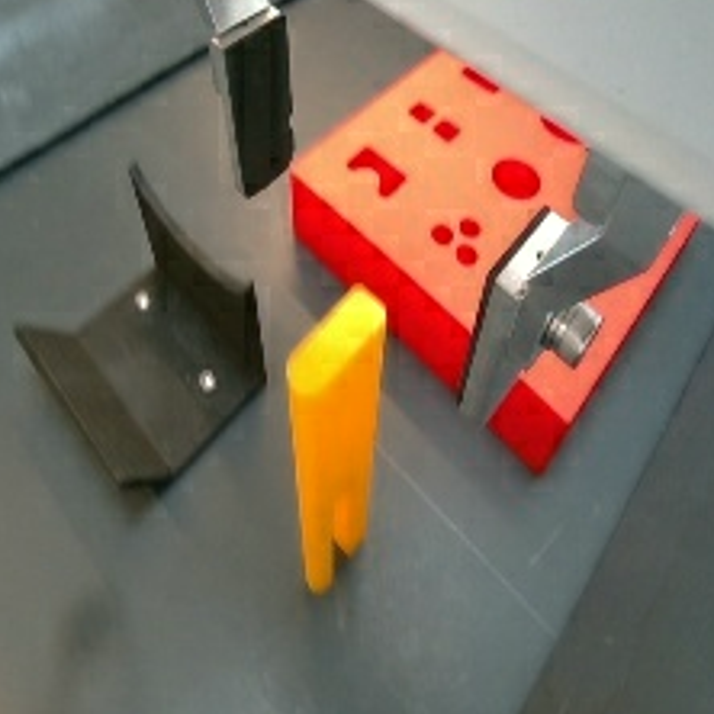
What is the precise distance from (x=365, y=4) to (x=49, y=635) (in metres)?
0.56

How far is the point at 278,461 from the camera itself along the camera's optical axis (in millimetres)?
314

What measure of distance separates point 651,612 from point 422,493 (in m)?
0.12

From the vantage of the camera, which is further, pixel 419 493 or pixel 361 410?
pixel 419 493

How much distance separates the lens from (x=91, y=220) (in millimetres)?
405

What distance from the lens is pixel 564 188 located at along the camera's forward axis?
367 mm

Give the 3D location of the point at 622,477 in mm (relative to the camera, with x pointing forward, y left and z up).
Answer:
(320, -167, -57)

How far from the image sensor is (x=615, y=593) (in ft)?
0.87

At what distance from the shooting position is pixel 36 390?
32.9 cm

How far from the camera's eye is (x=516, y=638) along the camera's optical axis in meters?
0.27

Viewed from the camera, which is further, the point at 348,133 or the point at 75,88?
the point at 75,88

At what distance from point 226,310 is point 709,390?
1.025 ft

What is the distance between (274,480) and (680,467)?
0.792 feet

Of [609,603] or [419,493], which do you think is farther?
[419,493]

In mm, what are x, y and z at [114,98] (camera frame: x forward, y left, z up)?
(470, 233, 186)

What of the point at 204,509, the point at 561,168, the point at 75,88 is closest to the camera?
the point at 204,509

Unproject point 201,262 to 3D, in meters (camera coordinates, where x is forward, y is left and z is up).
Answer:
(0.309, 0.097, 0.044)

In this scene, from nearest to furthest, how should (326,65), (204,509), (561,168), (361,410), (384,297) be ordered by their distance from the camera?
1. (361,410)
2. (204,509)
3. (384,297)
4. (561,168)
5. (326,65)

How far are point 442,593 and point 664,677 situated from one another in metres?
0.11

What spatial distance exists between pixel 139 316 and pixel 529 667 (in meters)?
0.30

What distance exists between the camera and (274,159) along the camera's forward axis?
0.17 m

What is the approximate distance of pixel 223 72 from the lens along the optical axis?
140 mm

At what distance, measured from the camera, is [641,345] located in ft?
1.21
